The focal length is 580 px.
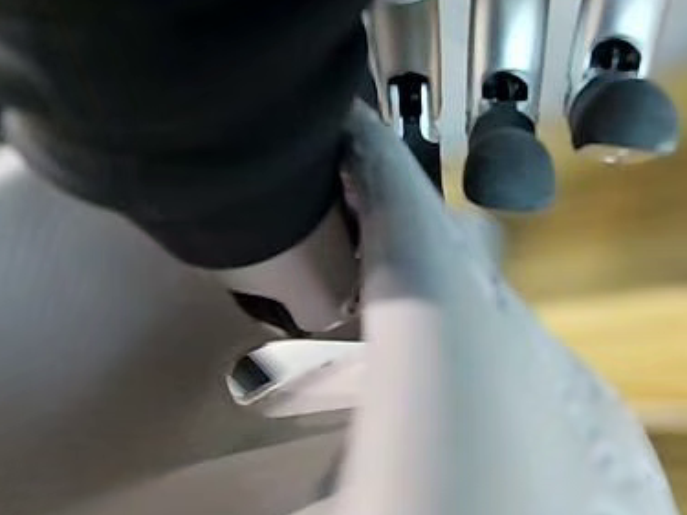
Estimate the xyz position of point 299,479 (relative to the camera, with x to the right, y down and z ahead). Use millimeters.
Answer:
(-9, 46, 124)

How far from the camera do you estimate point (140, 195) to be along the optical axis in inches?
2.69

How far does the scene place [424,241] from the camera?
76 millimetres

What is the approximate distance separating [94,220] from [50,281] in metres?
0.015

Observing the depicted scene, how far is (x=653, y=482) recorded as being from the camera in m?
0.077

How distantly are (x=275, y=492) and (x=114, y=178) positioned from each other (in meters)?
0.081

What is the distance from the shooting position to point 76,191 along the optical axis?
0.070 metres

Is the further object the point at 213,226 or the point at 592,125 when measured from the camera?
the point at 592,125

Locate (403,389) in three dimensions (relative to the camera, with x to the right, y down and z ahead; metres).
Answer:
(0.007, 0.014, 0.064)

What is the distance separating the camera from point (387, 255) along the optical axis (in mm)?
76

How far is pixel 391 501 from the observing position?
56 mm

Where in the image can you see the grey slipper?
(501, 440)

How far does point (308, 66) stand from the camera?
62 mm

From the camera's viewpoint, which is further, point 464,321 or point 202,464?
point 202,464

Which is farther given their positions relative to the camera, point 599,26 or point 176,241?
point 599,26

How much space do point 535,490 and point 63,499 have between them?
9.7 centimetres

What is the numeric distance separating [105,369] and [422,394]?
77 millimetres

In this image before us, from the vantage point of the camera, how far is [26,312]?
0.109m
